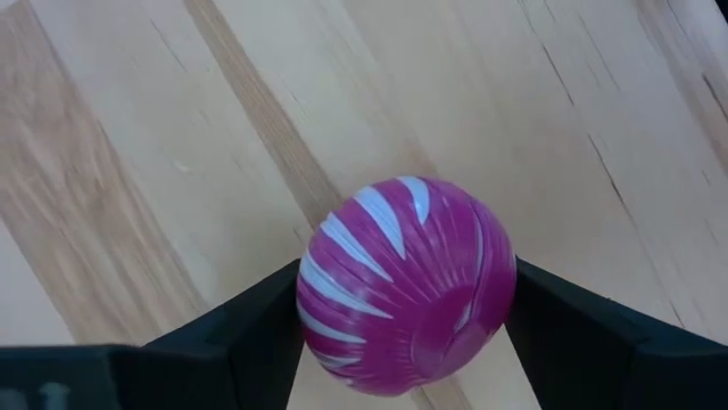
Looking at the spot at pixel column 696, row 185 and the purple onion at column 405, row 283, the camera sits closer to the purple onion at column 405, row 283.
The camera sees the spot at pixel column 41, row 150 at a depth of 4.8 inches.
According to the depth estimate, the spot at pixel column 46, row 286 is 4.9 inches from the camera.
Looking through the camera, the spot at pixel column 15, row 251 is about 4.9 inches away.
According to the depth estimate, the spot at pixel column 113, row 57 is 4.7 inches from the camera.
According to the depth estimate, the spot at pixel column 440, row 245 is 3.0 inches from the camera.
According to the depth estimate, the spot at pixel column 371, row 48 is 4.5 inches from the camera.
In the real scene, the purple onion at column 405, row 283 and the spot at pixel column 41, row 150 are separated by 5.1 inches, point to point.
